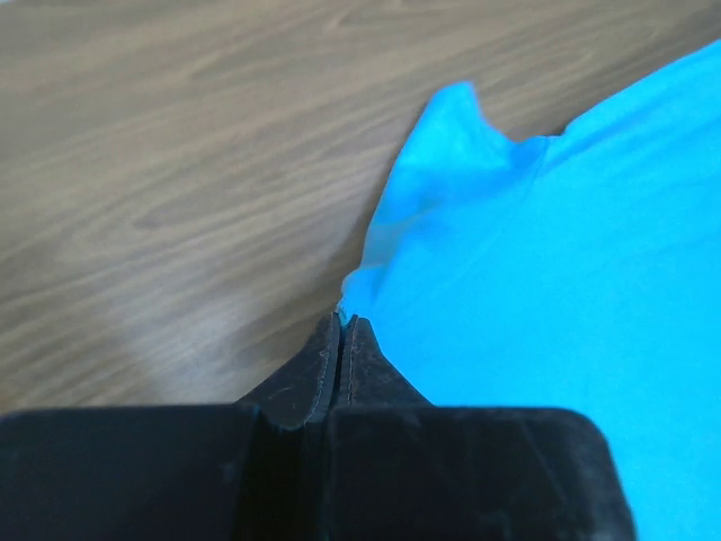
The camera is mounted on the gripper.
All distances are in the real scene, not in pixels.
1. If I drew a straight line from the spot at pixel (571, 106) to the spot at pixel (130, 186), how long would it be? Tell me briefly.
Approximately 292 mm.
2. If I drew a straight line from the spot at pixel (26, 371) to the spot at pixel (392, 400), how long would it be? Tell me briefly.
Approximately 236 mm.
3. If I drew a straight line from the spot at pixel (247, 27) to the spot at pixel (563, 149), how long would it be? Tell me briefly.
Approximately 216 mm.
4. How far is the spot at pixel (571, 106) from me, looking through this camera? Tell me briefly.
Close to 308 mm.
5. If I'm looking through this camera, how far away is the spot at pixel (247, 27)? Tell me briefly.
Somewhere near 263 mm.
6. Compared to the spot at pixel (392, 400), how much farther from the lens is the spot at pixel (130, 186)? Tell me briefly.
Depth difference is 166 mm.
